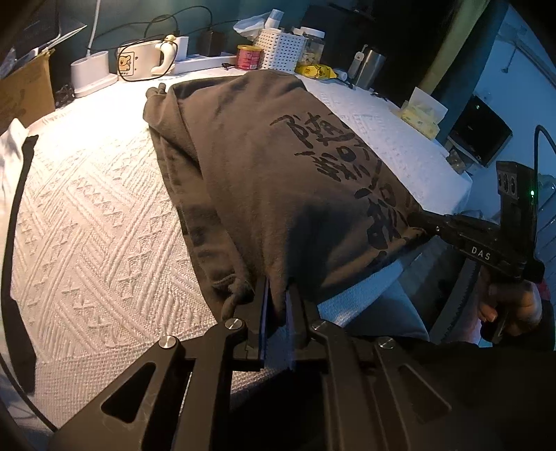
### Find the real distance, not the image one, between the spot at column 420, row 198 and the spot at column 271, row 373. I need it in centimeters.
29.6 cm

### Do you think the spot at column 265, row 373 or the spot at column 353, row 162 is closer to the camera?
The spot at column 265, row 373

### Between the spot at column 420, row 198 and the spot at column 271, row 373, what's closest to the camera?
The spot at column 271, row 373

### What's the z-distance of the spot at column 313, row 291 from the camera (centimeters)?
13.1 cm

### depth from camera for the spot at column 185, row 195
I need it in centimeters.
14.7 cm

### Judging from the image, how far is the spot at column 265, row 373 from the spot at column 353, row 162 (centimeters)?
21.4 cm

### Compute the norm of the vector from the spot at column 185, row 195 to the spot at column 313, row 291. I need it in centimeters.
11.3 cm

